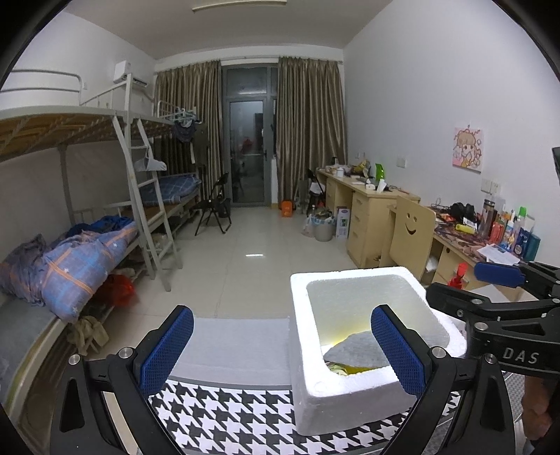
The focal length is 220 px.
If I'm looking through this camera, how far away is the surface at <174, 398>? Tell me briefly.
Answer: The distance from the camera to the surface at <174, 398> is 23.8cm.
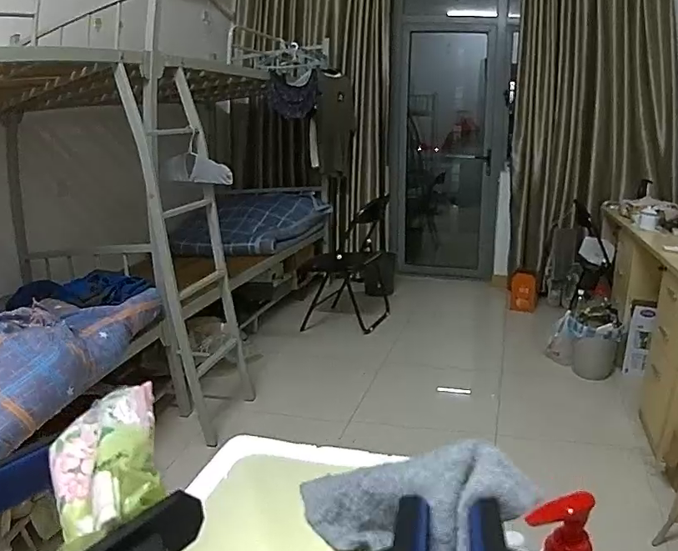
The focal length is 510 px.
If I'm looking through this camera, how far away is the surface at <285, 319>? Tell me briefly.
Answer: The distance from the camera to the surface at <285, 319> is 318.6cm.
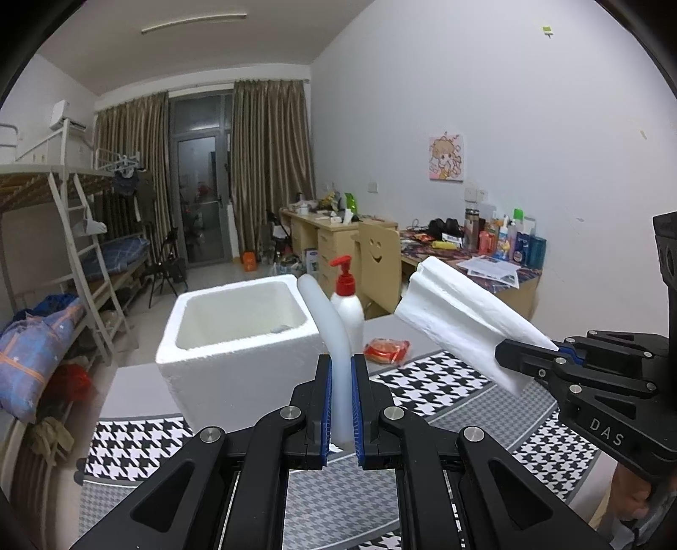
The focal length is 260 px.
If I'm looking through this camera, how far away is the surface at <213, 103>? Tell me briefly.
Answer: The distance from the camera to the surface at <213, 103> is 270.0cm.
